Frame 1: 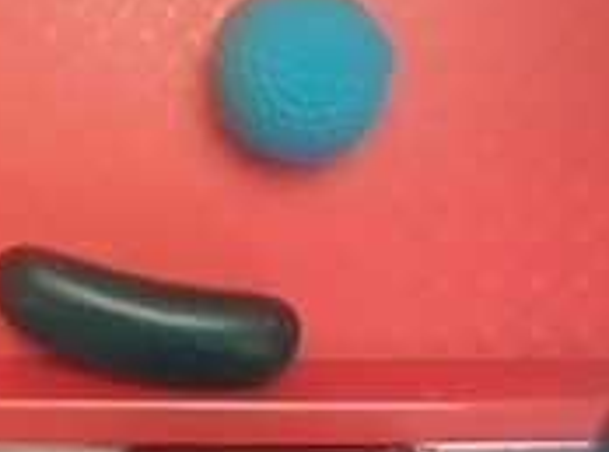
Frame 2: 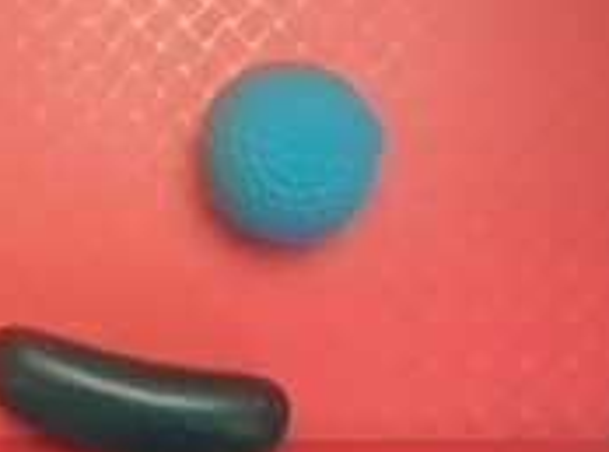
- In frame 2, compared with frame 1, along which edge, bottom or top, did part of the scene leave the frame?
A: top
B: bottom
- B
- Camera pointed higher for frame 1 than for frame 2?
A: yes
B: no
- B
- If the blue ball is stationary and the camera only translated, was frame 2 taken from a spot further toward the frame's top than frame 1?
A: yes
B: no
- A
